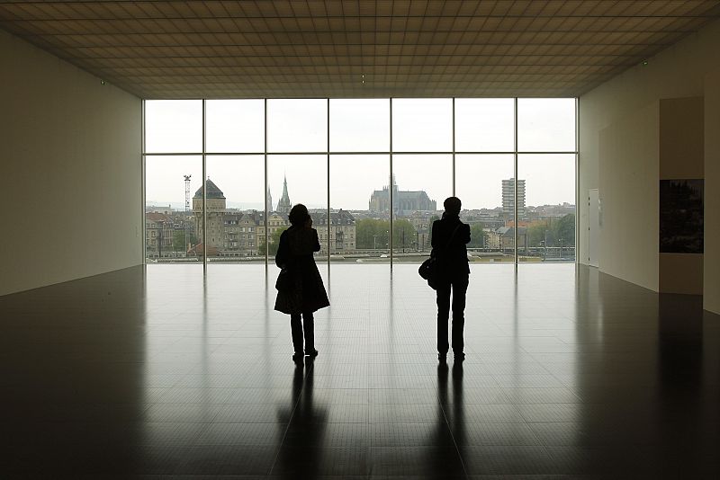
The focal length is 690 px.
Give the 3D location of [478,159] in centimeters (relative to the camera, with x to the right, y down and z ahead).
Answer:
(381, -259, 2212)

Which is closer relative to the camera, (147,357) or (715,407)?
(715,407)

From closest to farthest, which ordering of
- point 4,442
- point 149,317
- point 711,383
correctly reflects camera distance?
1. point 4,442
2. point 711,383
3. point 149,317

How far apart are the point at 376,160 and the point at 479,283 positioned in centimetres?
763

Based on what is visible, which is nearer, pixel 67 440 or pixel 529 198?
pixel 67 440

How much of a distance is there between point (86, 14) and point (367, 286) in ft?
25.3

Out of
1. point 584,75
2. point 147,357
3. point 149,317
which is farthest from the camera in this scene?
point 584,75

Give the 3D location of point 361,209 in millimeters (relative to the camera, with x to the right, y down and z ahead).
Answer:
(45, -997, 22703)

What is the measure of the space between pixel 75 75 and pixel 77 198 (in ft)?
9.94

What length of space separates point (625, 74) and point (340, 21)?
8.41 metres

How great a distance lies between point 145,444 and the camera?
449 centimetres

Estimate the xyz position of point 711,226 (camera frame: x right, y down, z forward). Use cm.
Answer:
(562, -22, 1098)

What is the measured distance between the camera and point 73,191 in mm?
16609

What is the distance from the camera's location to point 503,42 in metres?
15.1

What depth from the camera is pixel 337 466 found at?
4070mm

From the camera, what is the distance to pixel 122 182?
20219 millimetres

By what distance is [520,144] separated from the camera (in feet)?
72.5

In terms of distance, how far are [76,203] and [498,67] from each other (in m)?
11.1

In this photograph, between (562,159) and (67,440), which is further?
(562,159)

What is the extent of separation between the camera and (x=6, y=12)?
40.8 ft

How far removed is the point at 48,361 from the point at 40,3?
7698 millimetres

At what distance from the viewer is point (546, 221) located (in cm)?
2280

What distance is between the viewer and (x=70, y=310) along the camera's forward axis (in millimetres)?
10984
